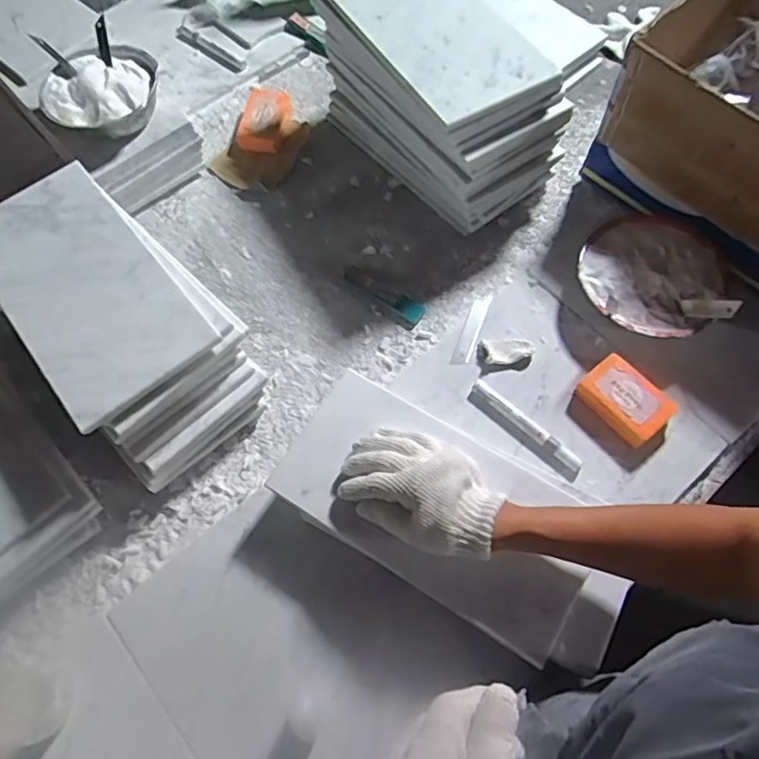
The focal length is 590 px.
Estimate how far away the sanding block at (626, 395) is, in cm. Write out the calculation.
Endpoints: (592, 368), (660, 431)
True size ≈ 10.2 cm
Size in pixels = √((660 - 592)² + (431 - 368)²) = 93 px
Depth = focal length · true size / size in pixels = 590 · 10.2 / 93 = 64.7 cm
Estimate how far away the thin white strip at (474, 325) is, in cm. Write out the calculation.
Endpoints: (485, 296), (459, 364)
True size ≈ 8.8 cm
Size in pixels = √((485 - 459)² + (364 - 296)²) = 73 px
Depth = focal length · true size / size in pixels = 590 · 8.8 / 73 = 71.1 cm
